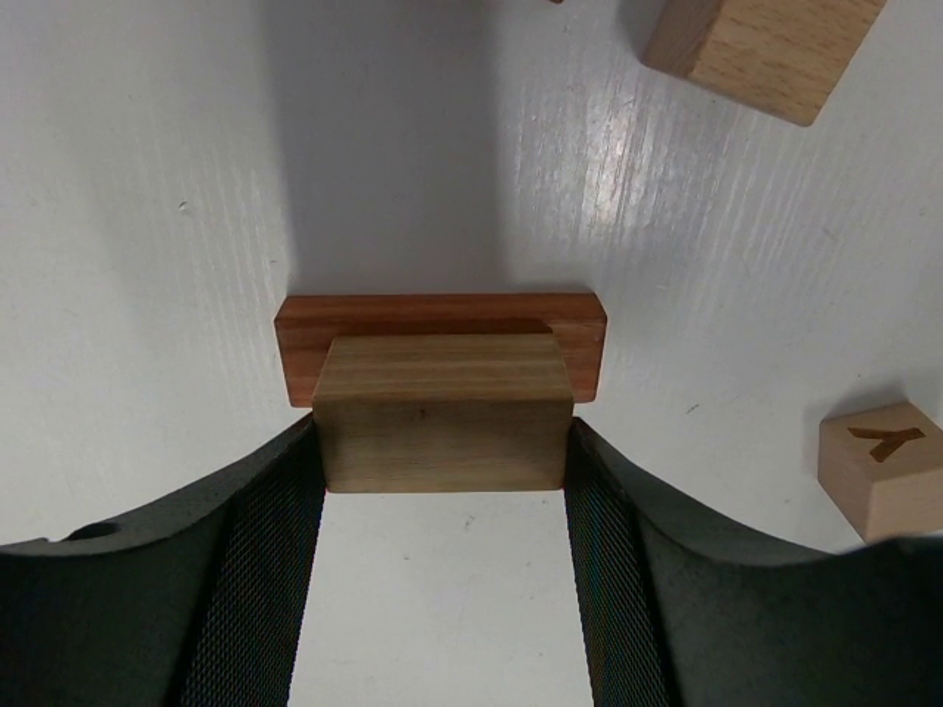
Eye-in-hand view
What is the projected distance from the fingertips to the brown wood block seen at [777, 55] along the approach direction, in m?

0.032

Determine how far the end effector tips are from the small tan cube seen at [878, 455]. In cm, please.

13.7

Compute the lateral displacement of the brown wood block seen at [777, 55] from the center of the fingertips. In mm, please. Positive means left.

-63

